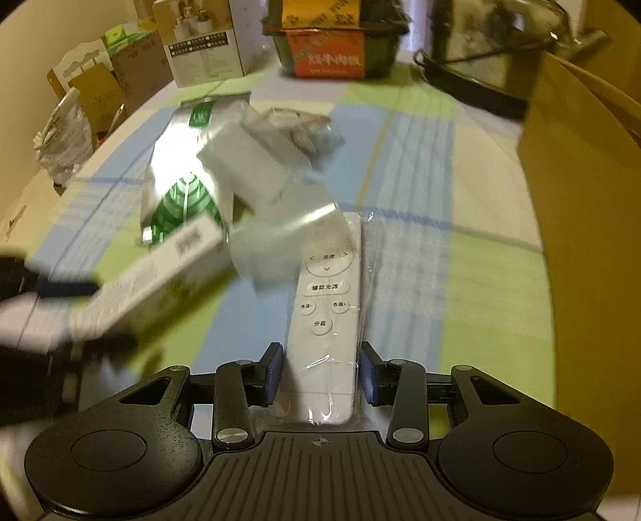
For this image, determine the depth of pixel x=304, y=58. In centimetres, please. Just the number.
33.3

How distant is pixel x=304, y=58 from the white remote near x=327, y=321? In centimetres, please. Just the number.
37.6

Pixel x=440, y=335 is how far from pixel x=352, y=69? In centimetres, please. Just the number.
36.4

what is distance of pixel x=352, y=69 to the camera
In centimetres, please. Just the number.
33.9

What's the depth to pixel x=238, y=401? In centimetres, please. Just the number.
7.0

